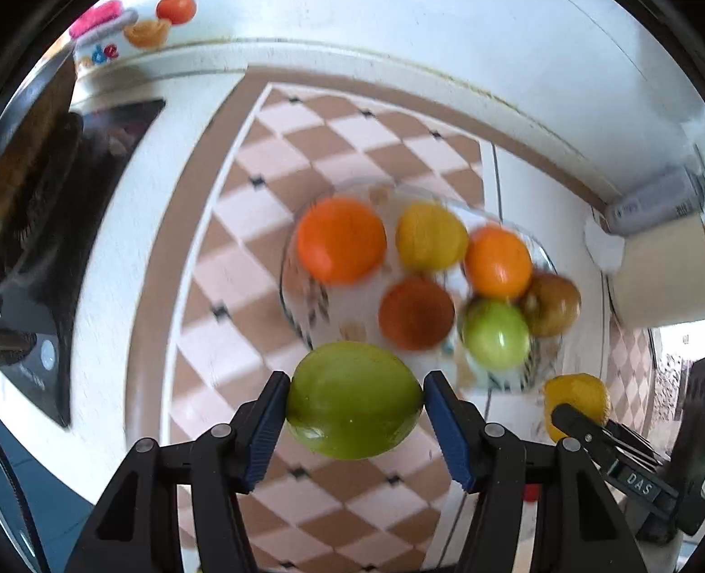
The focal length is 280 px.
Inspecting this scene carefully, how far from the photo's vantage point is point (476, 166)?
0.927 feet

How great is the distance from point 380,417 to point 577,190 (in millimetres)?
478

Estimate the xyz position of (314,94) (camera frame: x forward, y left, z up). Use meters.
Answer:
(0.265, 0.045, 0.224)

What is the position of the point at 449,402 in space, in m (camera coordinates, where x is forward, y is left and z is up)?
(0.082, -0.032, -0.038)

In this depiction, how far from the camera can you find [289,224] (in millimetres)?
230

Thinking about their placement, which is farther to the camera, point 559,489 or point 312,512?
point 312,512

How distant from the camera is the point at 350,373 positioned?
0.317ft

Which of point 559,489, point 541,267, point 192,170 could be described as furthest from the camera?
point 541,267

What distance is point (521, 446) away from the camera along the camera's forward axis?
55mm

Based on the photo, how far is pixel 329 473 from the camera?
19.4 cm

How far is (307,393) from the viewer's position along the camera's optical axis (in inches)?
3.73

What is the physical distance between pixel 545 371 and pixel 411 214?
0.23m

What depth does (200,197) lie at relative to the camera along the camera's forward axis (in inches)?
8.68

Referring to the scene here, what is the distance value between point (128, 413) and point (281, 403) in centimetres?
20.5

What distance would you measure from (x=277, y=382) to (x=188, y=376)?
14.7 cm

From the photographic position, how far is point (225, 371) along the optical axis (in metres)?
0.20

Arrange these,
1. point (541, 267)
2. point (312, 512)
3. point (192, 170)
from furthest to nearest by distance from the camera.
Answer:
point (541, 267) → point (192, 170) → point (312, 512)

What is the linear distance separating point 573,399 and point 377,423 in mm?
164

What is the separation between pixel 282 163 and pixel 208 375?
7.86 inches

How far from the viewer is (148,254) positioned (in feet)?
0.66

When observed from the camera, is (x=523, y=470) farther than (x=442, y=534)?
No

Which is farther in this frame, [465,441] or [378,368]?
[378,368]

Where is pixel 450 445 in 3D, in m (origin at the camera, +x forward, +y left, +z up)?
(0.073, -0.031, -0.049)
